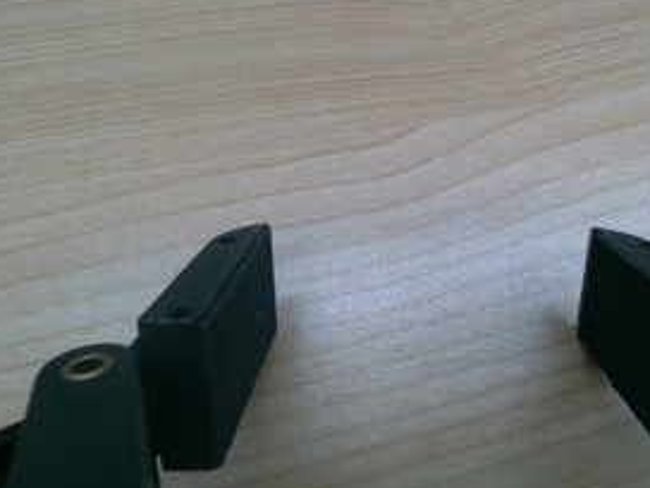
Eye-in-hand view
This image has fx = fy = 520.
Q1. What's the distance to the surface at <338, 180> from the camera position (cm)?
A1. around 12.7 centimeters

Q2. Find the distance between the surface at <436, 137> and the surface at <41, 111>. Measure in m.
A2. around 0.104 meters

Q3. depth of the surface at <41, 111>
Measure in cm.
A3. around 14.5 centimeters

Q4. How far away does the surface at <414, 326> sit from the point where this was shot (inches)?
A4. around 4.2 inches

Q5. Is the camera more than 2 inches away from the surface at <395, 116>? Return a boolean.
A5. true

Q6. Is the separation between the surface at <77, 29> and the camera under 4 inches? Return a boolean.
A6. false

